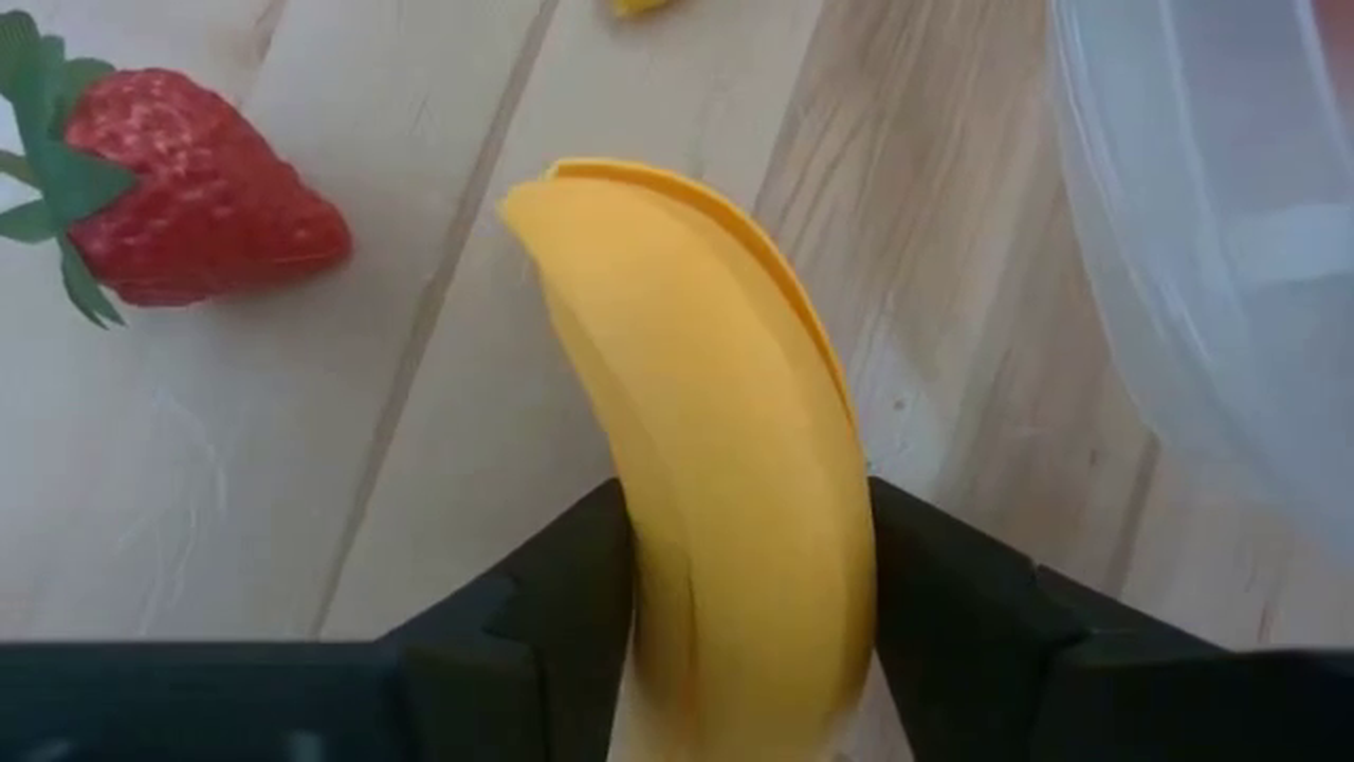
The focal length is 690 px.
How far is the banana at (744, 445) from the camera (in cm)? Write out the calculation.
Actual size ≈ 3.2 cm
Endpoints: (620, 479), (852, 417)
Apparent size = √((852 − 620)² + (479 − 417)²) = 240 px
Depth = focal length × actual size ÷ apparent size = 690 × 3.2 ÷ 240 = 9.2 cm
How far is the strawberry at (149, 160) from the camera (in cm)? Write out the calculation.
Actual size ≈ 2.8 cm
Endpoints: (61, 253), (213, 94)
Apparent size = √((213 − 61)² + (253 − 94)²) = 220 px
Depth = focal length × actual size ÷ apparent size = 690 × 2.8 ÷ 220 = 8.8 cm
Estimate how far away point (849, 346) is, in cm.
11.5
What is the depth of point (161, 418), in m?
0.11
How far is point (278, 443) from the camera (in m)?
0.11
